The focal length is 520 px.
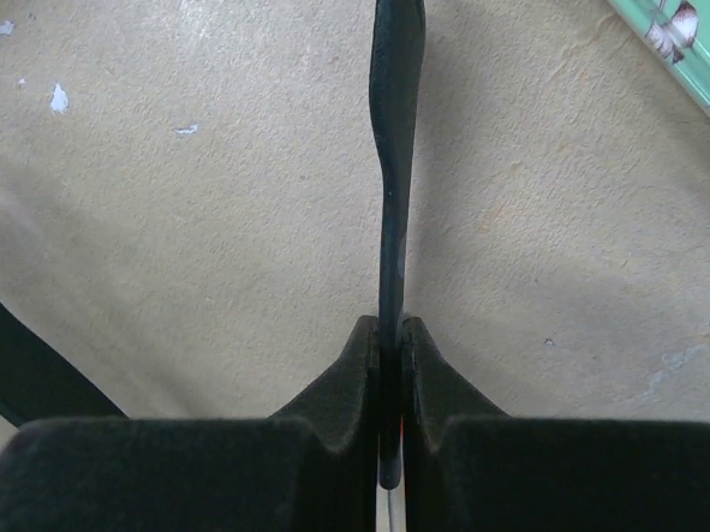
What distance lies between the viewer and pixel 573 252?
137 millimetres

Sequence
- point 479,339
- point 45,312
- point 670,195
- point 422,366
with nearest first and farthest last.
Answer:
1. point 422,366
2. point 670,195
3. point 479,339
4. point 45,312

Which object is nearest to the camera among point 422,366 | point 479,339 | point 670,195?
point 422,366

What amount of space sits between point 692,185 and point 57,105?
0.173m

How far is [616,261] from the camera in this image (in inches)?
5.35

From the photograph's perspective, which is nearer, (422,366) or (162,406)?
(422,366)

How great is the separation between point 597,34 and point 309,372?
0.122 m

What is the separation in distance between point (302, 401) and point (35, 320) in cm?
12.5

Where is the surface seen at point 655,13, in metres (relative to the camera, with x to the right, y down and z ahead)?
(0.069, -0.058, 0.114)

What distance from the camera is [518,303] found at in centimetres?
14.4

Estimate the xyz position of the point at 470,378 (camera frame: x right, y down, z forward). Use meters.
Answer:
(0.035, 0.034, 0.153)

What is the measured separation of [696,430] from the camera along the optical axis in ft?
0.106

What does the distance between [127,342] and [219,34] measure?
0.097 meters

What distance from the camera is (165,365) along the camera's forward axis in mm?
168

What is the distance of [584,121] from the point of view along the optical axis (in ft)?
0.418

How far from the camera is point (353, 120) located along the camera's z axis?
0.137m

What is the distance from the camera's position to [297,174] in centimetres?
14.4

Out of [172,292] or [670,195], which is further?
[172,292]

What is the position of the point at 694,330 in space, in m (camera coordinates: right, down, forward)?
(0.096, 0.018, 0.137)

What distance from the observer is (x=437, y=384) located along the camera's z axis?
9.3 cm

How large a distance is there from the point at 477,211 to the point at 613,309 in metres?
0.047

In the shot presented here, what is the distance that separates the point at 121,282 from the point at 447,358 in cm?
10.1
